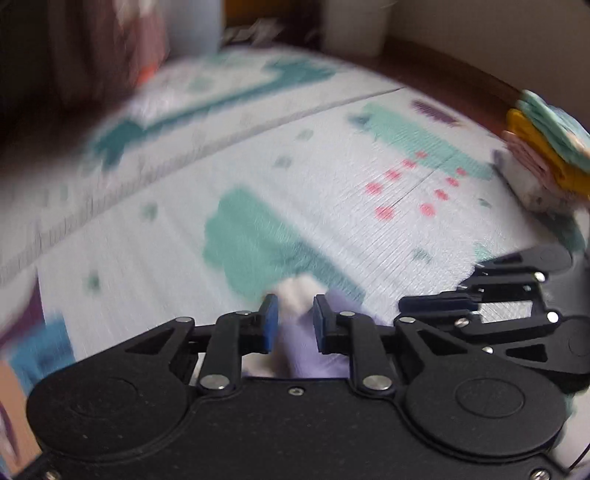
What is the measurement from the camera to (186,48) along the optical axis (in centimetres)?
83.2

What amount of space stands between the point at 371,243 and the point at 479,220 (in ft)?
0.800

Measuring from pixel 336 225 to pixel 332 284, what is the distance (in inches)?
3.87

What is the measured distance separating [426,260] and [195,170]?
402mm

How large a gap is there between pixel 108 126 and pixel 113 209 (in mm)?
378

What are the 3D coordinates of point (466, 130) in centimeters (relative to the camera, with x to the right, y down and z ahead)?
(49.9, -32.1, 64.9)

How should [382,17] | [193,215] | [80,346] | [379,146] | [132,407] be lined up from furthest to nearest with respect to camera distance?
[382,17], [379,146], [193,215], [80,346], [132,407]

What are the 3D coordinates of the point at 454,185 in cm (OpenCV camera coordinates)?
(31.9, -10.9, 48.2)

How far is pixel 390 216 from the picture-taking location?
1.341 feet

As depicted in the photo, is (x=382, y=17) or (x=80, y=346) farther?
(x=382, y=17)

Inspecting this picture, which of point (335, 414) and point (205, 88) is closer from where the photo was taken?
point (335, 414)

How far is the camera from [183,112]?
60.1cm

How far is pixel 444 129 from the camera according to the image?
0.659 metres

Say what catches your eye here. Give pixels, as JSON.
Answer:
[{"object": "garment", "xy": [295, 347]}]

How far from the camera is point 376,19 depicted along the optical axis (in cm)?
92.2

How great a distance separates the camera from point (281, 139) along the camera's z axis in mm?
527

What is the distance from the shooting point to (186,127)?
0.548 m

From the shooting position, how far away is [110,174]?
436 millimetres
